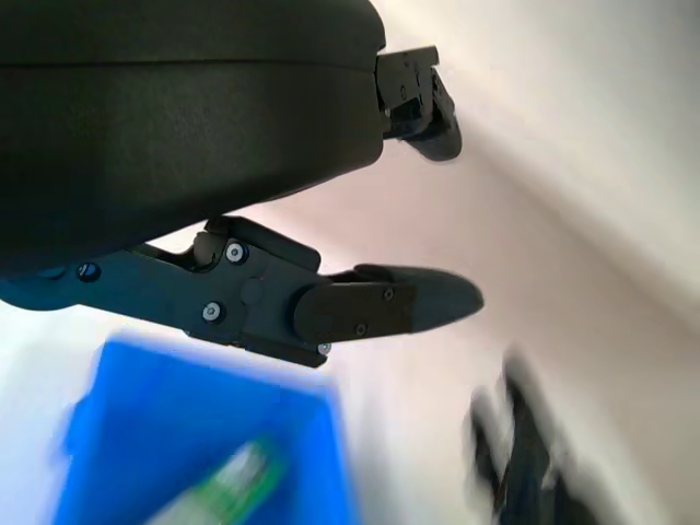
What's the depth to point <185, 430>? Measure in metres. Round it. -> about 0.29 metres
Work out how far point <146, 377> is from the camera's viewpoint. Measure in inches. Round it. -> about 10 inches
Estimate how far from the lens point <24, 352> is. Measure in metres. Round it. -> about 0.26 metres
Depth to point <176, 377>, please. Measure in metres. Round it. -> about 0.26 metres
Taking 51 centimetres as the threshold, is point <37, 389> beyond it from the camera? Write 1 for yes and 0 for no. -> 0
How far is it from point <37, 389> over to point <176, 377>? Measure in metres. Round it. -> about 0.08 metres
